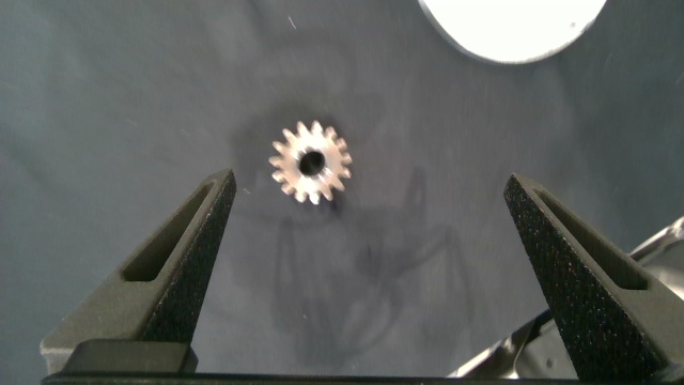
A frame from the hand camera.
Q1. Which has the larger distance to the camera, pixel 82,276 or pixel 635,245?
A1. pixel 635,245

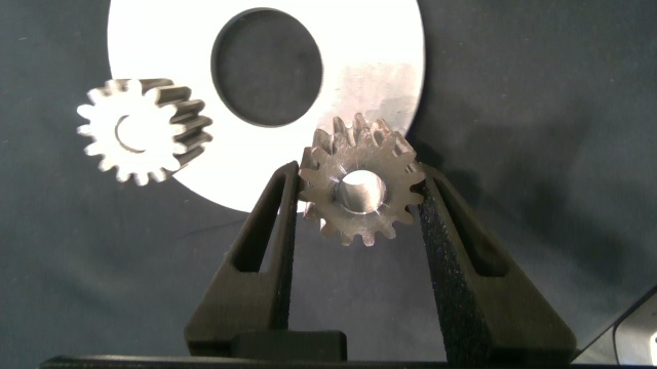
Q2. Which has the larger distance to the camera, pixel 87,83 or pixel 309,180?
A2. pixel 87,83

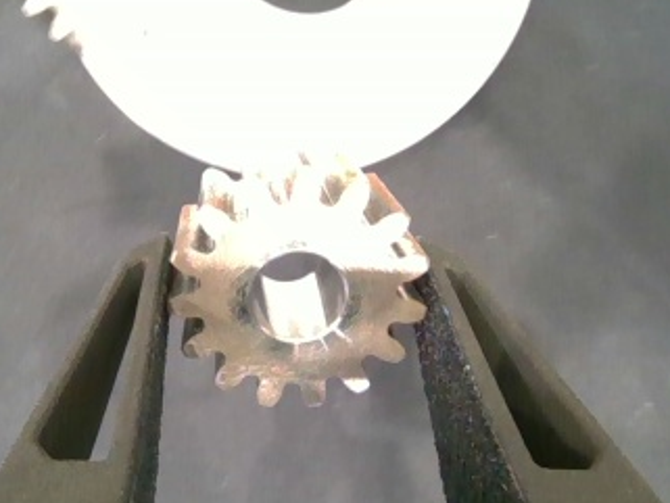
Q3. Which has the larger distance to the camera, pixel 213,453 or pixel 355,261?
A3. pixel 213,453

